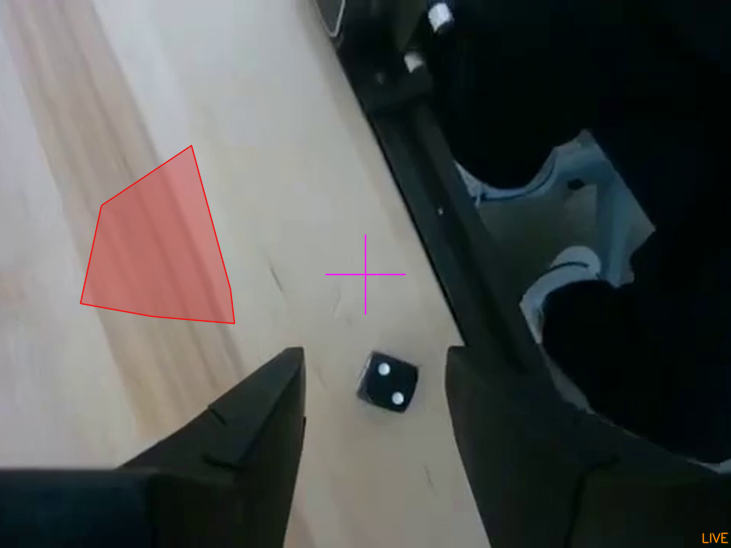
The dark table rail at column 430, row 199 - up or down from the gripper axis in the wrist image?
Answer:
Up
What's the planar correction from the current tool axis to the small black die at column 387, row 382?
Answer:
4 millimeters to the right, then 18 millimeters down
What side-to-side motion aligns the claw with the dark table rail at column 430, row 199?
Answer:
18 millimeters to the right
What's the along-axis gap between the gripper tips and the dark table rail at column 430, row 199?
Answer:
52 millimeters
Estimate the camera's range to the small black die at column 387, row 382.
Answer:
136 millimeters
